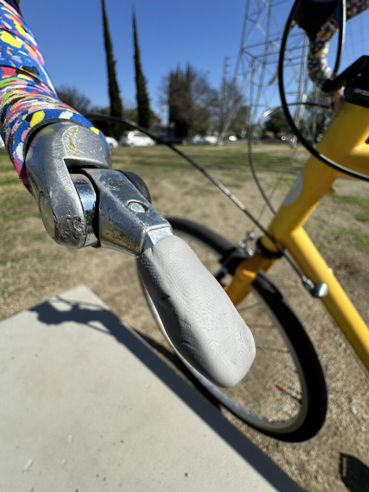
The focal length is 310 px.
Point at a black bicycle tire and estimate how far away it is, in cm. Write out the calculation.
Pixel: (289, 329)
Opposite edges: (186, 219), (324, 419)
Size in the image = √((324 - 186)² + (419 - 219)²) = 243 px
Real size ≈ 49.4 cm
Depth = focal length × real size / size in the image = 310 × 49.4 / 243 = 63.0 cm
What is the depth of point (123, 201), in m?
0.270
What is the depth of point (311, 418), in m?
0.611
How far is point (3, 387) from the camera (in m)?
0.687
